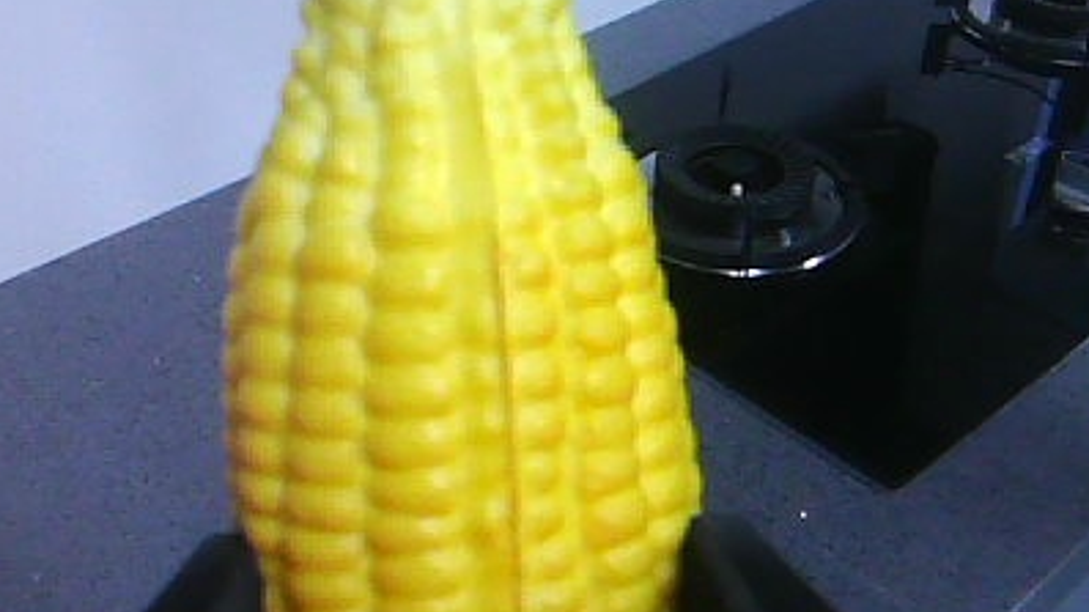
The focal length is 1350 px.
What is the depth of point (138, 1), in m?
0.80
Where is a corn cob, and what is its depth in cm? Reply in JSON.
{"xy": [464, 473], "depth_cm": 10.2}
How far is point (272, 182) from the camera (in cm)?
10.9
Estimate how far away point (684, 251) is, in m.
0.81
